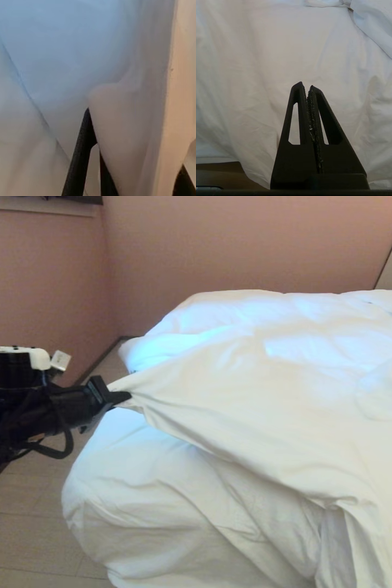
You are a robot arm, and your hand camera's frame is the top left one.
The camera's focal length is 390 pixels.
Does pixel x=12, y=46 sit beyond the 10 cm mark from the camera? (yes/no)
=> Yes
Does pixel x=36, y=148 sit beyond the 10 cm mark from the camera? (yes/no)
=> Yes
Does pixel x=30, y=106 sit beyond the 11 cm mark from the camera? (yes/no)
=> Yes
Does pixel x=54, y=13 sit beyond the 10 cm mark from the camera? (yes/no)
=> Yes
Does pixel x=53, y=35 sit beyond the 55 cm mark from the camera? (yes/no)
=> No
